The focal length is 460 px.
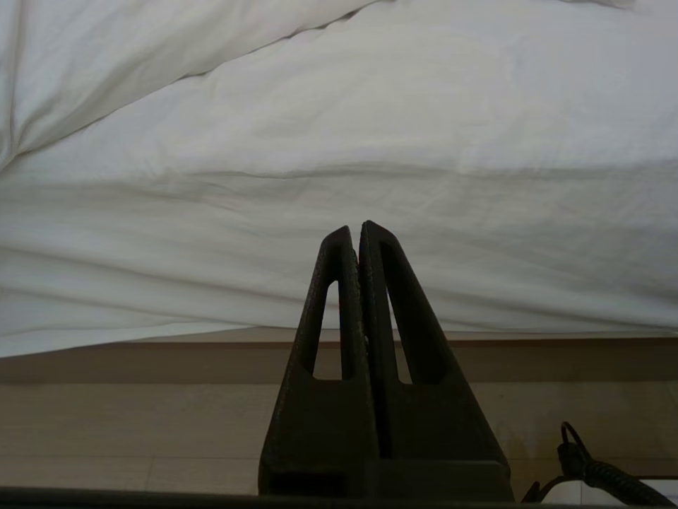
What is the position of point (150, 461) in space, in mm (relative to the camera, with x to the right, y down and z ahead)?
(-308, 339, 736)

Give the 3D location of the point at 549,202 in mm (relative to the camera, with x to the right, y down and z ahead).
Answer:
(178, -44, 402)

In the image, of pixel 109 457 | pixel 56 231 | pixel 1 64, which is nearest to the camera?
pixel 1 64

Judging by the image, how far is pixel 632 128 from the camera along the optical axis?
1.274ft

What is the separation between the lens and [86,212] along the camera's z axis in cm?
42.1

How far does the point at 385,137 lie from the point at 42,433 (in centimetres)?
78.4

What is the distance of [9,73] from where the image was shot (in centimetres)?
34.0

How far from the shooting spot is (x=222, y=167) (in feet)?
1.271

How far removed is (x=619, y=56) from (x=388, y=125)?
0.749ft

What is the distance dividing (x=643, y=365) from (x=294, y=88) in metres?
0.759

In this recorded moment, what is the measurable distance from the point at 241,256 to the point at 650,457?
695mm

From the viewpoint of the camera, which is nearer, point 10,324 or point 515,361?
point 10,324

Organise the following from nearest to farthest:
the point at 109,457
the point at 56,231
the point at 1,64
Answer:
the point at 1,64, the point at 56,231, the point at 109,457

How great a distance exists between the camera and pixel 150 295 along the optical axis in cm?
48.7

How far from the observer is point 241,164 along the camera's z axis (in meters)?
0.387

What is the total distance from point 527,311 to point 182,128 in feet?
1.243

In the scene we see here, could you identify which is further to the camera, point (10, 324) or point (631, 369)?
point (631, 369)

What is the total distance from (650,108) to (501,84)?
0.395 ft

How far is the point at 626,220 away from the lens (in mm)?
410

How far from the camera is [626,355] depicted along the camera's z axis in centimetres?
81.4

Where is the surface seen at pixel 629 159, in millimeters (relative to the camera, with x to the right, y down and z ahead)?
(233, -76, 383)

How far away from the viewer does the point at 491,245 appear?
1.402 feet
